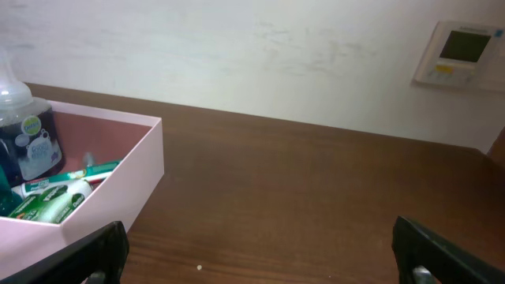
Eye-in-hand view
sideways offset of the toothpaste tube at (93,173) from fingertips = 207 millimetres left
depth at the toothpaste tube at (93,173) = 333 millimetres
